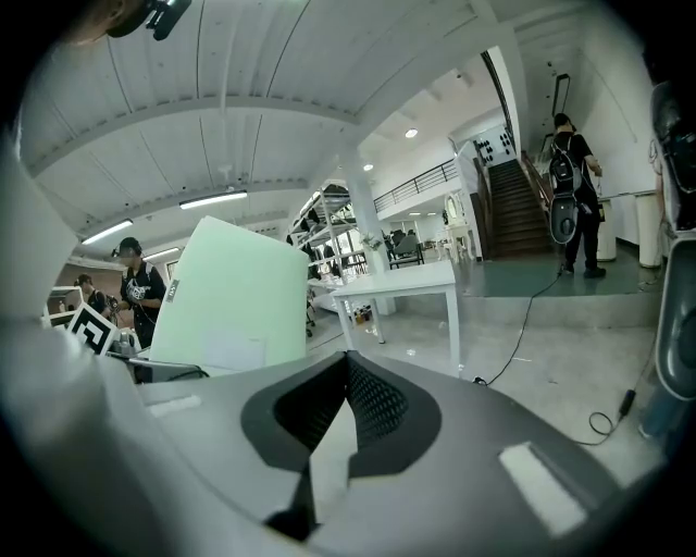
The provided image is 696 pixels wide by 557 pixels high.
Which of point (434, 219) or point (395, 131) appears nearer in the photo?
point (395, 131)

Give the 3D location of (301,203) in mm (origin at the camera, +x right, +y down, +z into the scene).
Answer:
(-1166, -1743, 3824)

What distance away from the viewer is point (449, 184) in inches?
226.09

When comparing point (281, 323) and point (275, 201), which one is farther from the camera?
point (275, 201)

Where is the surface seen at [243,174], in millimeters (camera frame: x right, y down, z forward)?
(-1858, -1750, 2339)

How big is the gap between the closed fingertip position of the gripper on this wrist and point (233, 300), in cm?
23.3

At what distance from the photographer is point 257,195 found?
329.7 centimetres

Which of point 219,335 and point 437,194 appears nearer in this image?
point 219,335

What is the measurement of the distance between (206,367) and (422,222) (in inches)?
407.37

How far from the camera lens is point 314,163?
2763 mm

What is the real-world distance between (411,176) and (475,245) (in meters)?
5.991

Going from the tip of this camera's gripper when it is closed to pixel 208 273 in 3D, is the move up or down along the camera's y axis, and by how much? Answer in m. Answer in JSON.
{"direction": "up", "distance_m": 0.054}

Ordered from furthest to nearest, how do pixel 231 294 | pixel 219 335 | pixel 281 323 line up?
pixel 281 323 > pixel 231 294 > pixel 219 335

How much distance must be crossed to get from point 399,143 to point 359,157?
6.512m

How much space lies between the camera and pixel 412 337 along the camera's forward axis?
1619 mm

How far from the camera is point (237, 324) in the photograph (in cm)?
23.2

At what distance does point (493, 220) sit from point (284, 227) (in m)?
5.851

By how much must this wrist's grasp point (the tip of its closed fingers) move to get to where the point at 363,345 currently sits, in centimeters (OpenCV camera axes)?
(17.4, 74.0, 162.7)

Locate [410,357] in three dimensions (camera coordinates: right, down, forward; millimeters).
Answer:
(551, 744, 1324)

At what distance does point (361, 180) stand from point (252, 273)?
2394 millimetres

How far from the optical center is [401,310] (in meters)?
2.398

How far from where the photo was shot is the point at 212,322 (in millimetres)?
208

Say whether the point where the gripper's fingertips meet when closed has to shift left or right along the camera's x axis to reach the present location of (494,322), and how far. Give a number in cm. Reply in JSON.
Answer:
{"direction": "right", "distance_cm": 149.6}

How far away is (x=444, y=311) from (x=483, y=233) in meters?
1.822

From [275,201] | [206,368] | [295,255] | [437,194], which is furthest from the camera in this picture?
[437,194]

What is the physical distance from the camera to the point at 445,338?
4.663ft

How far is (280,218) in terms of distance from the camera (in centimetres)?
464.9
